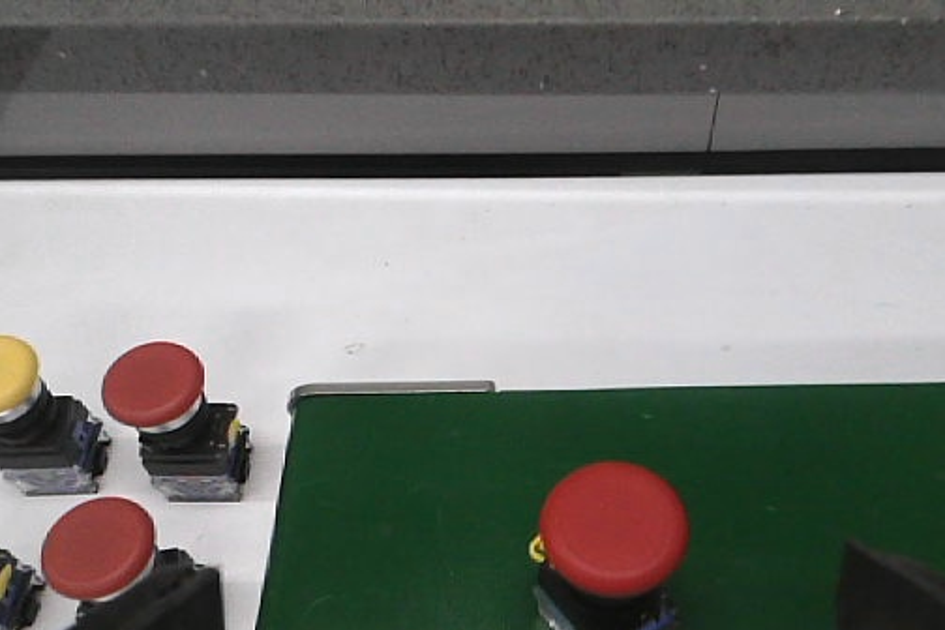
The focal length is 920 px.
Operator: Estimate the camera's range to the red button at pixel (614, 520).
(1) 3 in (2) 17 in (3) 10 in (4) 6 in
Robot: (3) 10 in
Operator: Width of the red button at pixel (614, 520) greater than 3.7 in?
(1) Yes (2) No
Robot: (2) No
